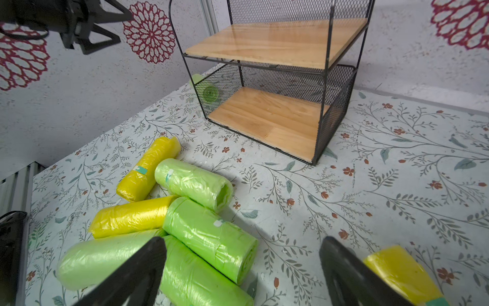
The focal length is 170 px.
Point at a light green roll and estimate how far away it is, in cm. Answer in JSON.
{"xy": [189, 181], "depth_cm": 27.8}
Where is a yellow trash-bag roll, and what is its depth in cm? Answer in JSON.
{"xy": [135, 187], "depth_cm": 30.7}
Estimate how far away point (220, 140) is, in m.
0.405
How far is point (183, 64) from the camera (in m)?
0.711
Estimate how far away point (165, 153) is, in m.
0.356
